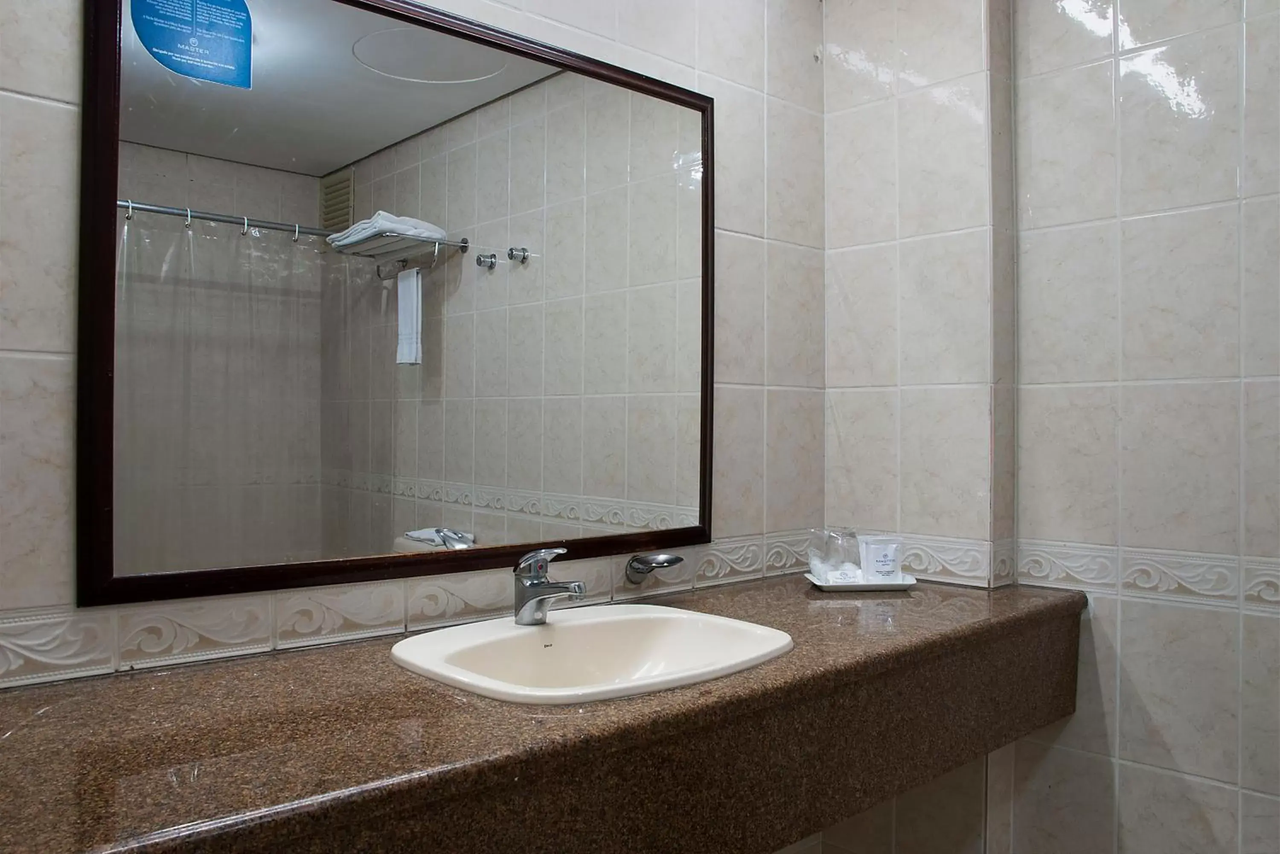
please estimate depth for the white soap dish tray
1.73m
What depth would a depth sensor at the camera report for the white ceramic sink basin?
1.47m
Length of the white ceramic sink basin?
0.50m
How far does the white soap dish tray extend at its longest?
0.16m
